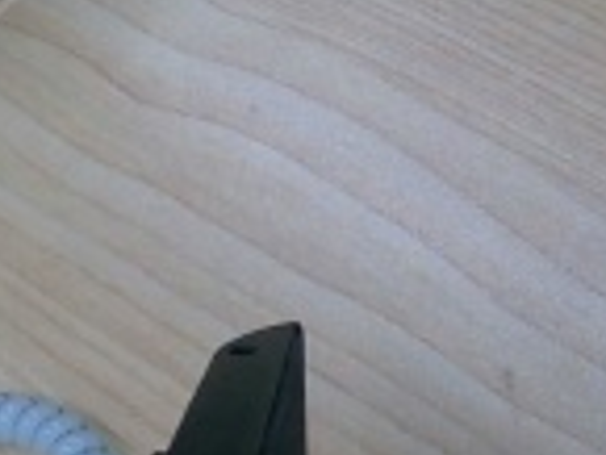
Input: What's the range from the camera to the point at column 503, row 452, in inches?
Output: I'd estimate 5.8 inches.
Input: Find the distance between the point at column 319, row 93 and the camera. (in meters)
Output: It's roughly 0.188 meters from the lens.
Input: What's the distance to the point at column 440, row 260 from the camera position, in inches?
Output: Around 6.6 inches.
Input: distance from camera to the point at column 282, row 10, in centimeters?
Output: Depth: 20.0 centimeters.
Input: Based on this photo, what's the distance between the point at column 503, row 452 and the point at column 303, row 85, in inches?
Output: ~3.4 inches
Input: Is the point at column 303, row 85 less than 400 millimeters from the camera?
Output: Yes.
